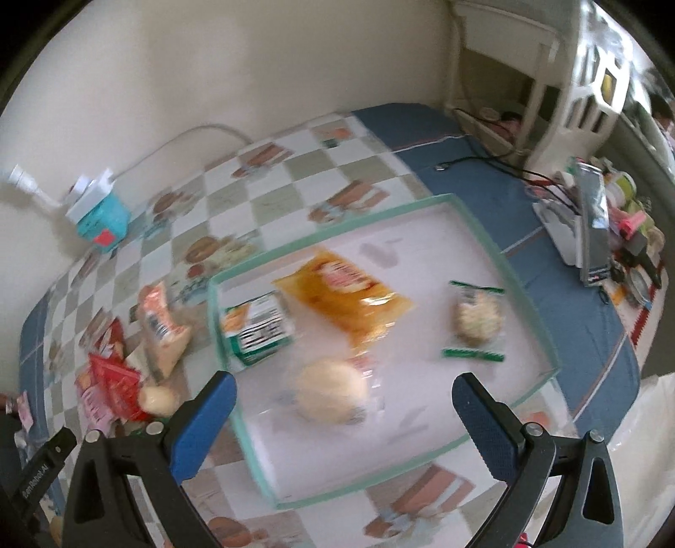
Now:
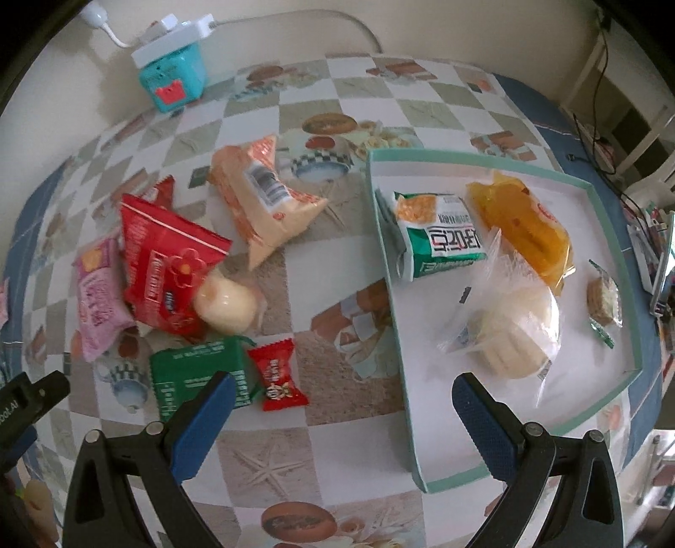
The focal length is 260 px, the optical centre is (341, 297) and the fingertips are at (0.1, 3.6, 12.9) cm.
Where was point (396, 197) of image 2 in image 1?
[226, 311]
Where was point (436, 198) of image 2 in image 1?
[250, 304]
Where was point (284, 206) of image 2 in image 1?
[166, 340]
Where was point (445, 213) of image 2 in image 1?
[256, 315]
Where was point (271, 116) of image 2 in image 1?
[167, 251]
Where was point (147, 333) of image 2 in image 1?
[125, 422]
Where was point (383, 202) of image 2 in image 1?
[217, 319]
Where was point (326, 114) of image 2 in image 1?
[198, 240]
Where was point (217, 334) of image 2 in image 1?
[157, 417]
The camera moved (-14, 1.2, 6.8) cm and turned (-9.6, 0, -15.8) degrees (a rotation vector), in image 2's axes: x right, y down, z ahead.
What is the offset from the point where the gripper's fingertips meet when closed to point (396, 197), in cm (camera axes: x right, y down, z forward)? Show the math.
Same point in image 1: (226, 311)
Lens distortion: too large to triangulate
Estimated depth ≈ 15.8 cm
Right of the camera ≈ 3.6 cm
Down from the camera ≈ -6.5 cm
From the fingertips = (right, down, depth) - fingertips = (3.6, -6.5, 15.8) - (0.1, 3.6, 12.9) = (3.5, -10.1, 2.9) cm
Would closing now pinch that exact spot? no
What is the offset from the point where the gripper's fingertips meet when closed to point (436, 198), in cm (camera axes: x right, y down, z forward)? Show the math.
Same point in image 1: (250, 304)
Lens distortion: too large to triangulate
Estimated depth ≈ 15.7 cm
Right of the camera ≈ 6.3 cm
Down from the camera ≈ -6.6 cm
From the fingertips = (right, down, depth) - fingertips = (6.3, -6.6, 15.7) - (0.1, 3.6, 12.9) = (6.2, -10.2, 2.8) cm
Would closing now pinch that exact spot? no
